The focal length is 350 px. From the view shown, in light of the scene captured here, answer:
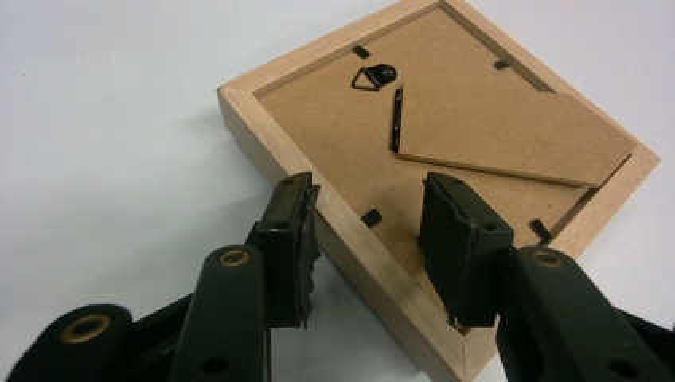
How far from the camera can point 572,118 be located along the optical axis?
157mm

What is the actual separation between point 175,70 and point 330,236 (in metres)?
0.11

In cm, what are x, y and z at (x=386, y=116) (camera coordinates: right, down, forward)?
(2.2, -3.1, 14.8)

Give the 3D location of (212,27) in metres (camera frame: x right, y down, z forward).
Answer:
(-0.063, -0.084, 0.176)

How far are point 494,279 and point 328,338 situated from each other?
0.228 feet

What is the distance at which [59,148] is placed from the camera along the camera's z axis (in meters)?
0.14

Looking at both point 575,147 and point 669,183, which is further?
point 669,183

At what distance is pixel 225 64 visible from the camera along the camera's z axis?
0.548ft

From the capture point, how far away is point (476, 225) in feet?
0.25

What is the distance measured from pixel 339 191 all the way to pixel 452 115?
0.07 metres

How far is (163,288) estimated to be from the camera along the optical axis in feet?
0.40

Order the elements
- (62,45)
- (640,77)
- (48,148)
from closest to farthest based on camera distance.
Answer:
1. (48,148)
2. (62,45)
3. (640,77)

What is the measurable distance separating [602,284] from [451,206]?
0.11 m

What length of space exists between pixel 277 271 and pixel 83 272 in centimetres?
8.7

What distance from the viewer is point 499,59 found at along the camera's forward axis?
0.571 ft

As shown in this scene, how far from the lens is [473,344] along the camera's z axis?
0.311 ft

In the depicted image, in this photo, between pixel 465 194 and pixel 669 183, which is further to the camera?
pixel 669 183

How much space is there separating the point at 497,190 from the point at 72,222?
163 mm

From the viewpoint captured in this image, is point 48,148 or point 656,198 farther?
point 656,198

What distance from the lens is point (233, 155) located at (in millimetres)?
147

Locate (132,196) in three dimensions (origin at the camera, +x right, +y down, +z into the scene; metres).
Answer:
(-0.078, 0.002, 0.131)

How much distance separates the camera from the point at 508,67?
0.17 m

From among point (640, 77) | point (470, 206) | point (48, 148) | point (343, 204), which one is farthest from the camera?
point (640, 77)
